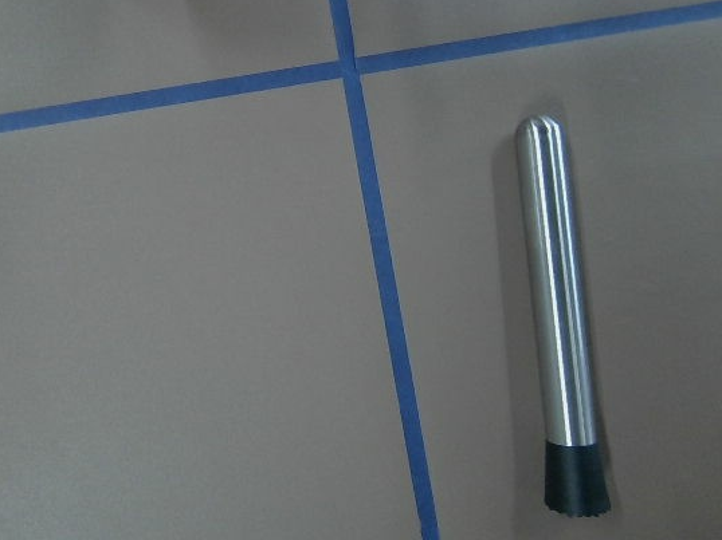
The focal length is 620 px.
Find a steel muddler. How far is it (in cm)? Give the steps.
Location: (561, 326)
Edge pixels: (534, 319), (585, 314)
Span in pixels = sqrt((585 - 534)**2 + (319 - 314)**2) = 51 px
Physical span ~ 2.7 cm
Distance from the camera = focal length * physical span / span in pixels = 620 * 2.7 / 51 = 32.8 cm
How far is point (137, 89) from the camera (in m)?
0.34
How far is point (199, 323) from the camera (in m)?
0.34
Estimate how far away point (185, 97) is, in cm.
34.0
